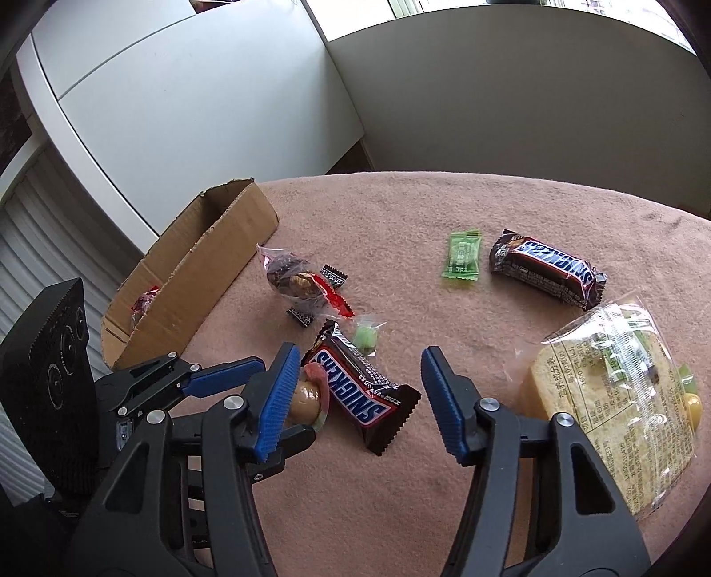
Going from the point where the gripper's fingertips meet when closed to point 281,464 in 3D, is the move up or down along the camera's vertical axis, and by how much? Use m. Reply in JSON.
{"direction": "down", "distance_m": 0.052}

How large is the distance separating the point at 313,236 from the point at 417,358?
16.4 cm

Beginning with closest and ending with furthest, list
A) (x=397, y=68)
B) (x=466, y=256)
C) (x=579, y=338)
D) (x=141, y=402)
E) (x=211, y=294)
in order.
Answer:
(x=579, y=338) → (x=141, y=402) → (x=466, y=256) → (x=211, y=294) → (x=397, y=68)

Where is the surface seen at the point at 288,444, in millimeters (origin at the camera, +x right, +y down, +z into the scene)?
(-35, 83, 117)

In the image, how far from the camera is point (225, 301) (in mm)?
260

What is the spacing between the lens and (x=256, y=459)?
0.061 metres

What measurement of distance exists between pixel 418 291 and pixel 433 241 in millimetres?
48

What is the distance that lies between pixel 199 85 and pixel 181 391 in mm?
510

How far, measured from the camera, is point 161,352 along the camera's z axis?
211 millimetres

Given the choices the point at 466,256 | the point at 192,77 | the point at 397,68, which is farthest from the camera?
the point at 397,68

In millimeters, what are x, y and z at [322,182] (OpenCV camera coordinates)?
(-44, -125, 334)

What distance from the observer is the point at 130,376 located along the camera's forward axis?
13.1 cm

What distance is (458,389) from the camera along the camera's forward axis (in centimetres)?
8.4

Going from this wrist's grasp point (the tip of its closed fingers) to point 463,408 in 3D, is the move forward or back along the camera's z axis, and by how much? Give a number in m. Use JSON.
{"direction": "back", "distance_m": 0.055}

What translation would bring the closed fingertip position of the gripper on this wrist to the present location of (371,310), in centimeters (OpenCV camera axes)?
(0.9, -1.6, 6.1)

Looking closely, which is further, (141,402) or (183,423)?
(141,402)

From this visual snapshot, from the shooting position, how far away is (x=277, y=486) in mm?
127

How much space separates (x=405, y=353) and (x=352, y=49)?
0.744 metres

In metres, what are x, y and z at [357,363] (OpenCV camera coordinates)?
(0.000, 0.046, 0.146)

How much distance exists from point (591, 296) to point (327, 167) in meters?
0.666

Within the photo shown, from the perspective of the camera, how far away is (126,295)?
28.9 cm

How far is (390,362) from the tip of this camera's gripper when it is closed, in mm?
39

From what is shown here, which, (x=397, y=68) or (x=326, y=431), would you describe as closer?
(x=326, y=431)

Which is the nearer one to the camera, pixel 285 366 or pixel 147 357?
pixel 285 366

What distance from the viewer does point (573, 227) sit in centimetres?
15.9

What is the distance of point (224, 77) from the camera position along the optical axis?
14.87 inches

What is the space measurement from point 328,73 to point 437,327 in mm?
730
